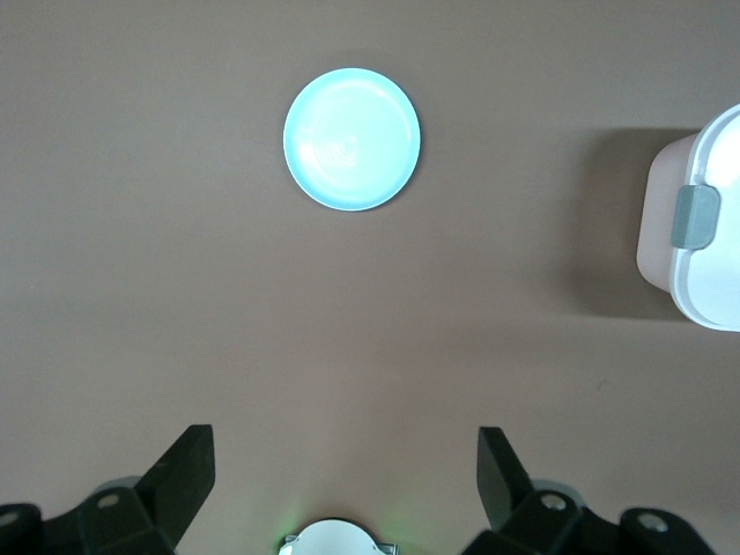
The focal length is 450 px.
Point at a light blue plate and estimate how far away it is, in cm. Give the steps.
Location: (350, 135)
Edges: (352, 68), (352, 211)
Size in pixels = 211 - 68 = 143 px
Physical size ~ 18.6 cm
Distance = focal length * physical size / size in pixels = 450 * 18.6 / 143 = 58.5 cm
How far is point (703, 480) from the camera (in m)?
0.672
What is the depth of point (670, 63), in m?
0.572
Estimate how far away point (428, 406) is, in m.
0.683
